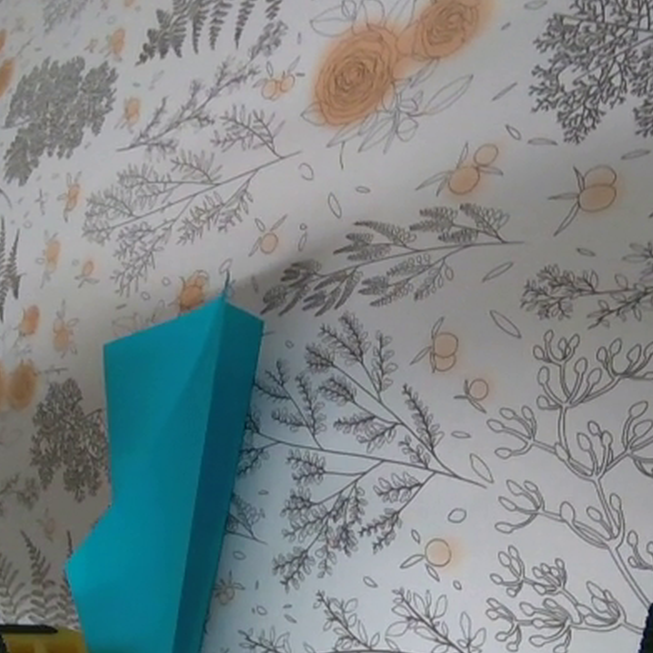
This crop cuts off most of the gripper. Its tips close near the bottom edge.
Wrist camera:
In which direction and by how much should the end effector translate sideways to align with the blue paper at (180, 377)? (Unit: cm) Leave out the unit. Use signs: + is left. +4
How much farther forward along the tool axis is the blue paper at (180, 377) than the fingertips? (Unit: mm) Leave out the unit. 121
